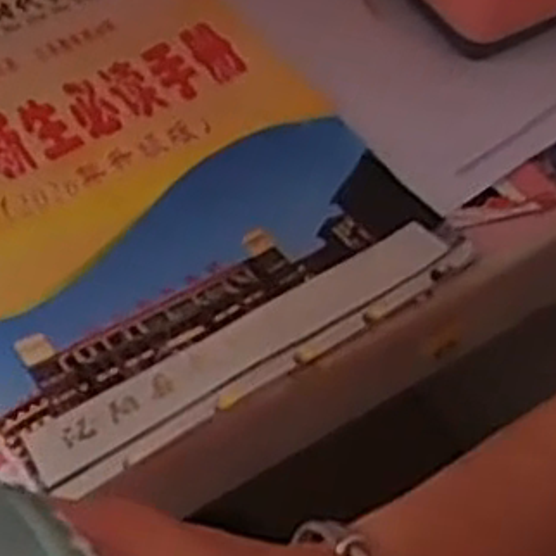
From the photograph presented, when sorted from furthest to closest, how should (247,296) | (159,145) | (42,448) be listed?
(159,145)
(247,296)
(42,448)

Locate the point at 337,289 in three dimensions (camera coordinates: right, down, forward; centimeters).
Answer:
(2.4, 0.4, 46.7)

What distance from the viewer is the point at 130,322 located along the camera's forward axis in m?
0.452

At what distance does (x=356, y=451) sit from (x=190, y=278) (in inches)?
9.08

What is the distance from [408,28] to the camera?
567 millimetres

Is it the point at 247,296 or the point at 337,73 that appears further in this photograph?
the point at 337,73

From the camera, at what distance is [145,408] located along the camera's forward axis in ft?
1.413

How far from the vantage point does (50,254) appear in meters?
0.473

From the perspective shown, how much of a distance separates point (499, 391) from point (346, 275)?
23.5 cm

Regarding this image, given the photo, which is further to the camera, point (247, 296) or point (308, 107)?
point (308, 107)

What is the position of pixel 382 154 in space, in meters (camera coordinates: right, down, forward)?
(0.047, -0.056, 0.516)

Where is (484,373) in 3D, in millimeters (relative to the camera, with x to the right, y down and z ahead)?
(118, 54, 667)

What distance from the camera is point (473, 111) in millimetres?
537

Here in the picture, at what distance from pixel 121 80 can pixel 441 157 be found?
0.155 metres

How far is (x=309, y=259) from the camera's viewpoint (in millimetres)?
478

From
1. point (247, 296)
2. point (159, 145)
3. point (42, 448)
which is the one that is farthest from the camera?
point (159, 145)

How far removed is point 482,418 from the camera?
67.7 cm

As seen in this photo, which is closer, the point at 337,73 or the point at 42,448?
the point at 42,448

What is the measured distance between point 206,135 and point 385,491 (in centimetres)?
25.9

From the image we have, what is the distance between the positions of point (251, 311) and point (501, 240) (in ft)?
0.379

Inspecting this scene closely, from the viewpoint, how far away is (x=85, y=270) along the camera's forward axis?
47.1 cm

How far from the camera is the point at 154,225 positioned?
0.483m

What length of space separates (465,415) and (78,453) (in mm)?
313
